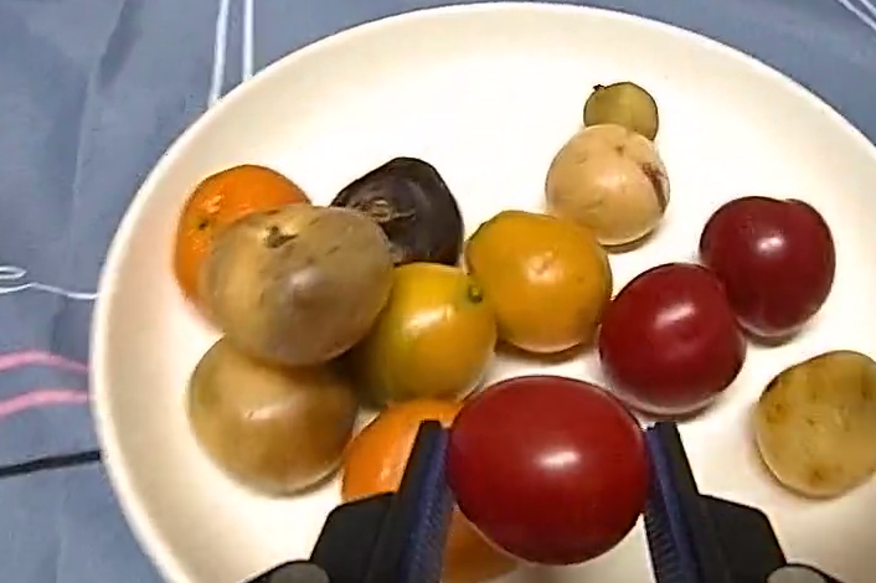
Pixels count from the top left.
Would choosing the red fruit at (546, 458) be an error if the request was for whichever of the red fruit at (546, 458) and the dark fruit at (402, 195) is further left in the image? yes
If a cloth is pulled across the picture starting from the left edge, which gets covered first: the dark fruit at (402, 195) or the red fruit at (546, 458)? the dark fruit
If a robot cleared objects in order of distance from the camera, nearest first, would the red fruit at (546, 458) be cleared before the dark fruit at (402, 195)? yes
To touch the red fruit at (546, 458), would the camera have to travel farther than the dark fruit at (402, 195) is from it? no
